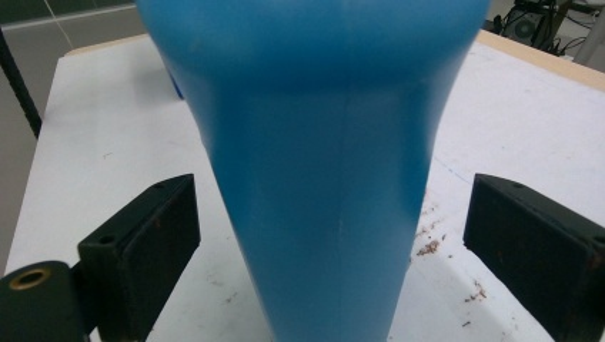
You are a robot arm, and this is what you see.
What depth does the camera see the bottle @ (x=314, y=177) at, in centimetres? 4.4 cm.
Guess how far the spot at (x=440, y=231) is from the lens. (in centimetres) 19.4 cm.
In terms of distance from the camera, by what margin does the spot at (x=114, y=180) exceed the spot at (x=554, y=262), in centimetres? 17.6 cm.
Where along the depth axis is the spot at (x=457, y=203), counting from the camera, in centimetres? 20.9 cm.
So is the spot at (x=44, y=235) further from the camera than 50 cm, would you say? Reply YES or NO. NO.
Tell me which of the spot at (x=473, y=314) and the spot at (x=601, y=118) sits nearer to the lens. The spot at (x=473, y=314).
